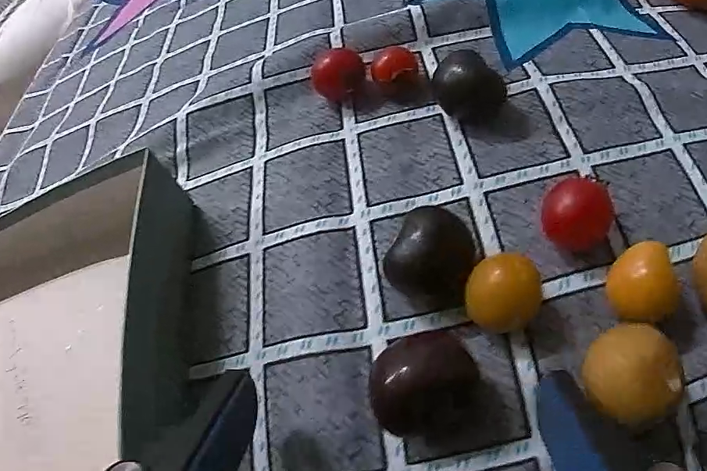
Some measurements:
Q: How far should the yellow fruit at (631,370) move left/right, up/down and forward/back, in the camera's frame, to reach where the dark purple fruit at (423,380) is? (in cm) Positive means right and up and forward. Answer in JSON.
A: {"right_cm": -4.7, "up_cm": -0.3, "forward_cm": 1.3}
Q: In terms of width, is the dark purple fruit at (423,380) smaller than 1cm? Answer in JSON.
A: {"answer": false}
